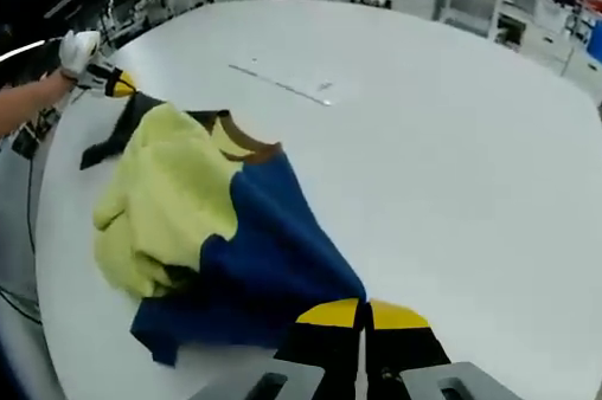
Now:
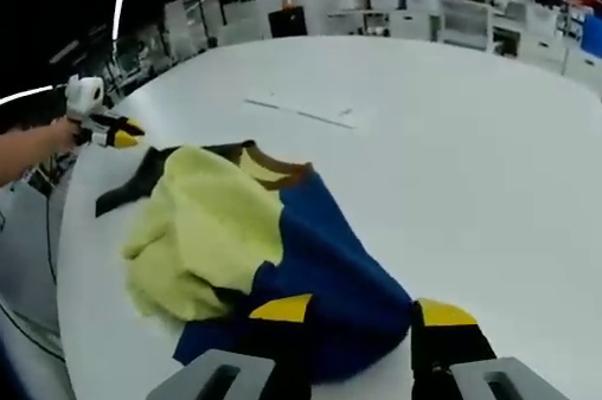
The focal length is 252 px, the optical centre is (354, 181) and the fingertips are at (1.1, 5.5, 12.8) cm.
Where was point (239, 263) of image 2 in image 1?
[191, 240]
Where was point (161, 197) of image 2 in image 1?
[131, 161]
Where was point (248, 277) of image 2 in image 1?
[196, 254]
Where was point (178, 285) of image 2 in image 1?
[137, 258]
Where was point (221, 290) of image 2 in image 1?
[170, 267]
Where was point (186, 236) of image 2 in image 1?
[144, 209]
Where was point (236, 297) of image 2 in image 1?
[187, 274]
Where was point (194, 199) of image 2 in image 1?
[161, 171]
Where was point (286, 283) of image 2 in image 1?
[236, 264]
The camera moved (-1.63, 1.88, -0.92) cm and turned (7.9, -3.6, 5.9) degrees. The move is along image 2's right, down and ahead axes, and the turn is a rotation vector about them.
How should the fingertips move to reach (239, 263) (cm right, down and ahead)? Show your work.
In image 1: (191, 240)
Lens distortion: too large to triangulate
Depth by eye: about 14.9 cm
Right of the camera: about -7.7 cm
Down from the camera: about 5.4 cm
From the fingertips = (right, down, depth) - fingertips = (-7.7, 5.4, 14.9) - (1.1, 5.5, 12.8) = (-8.8, -0.1, 2.1) cm
Between the fingers? no
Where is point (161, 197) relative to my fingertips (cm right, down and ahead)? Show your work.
In image 1: (131, 161)
Lens distortion: too large to triangulate
Depth by eye: about 22.7 cm
Right of the camera: about -22.3 cm
Down from the camera: about 1.7 cm
From the fingertips = (right, down, depth) - fingertips = (-22.3, 1.7, 22.7) - (1.1, 5.5, 12.8) = (-23.4, -3.8, 9.9) cm
Between the fingers? no
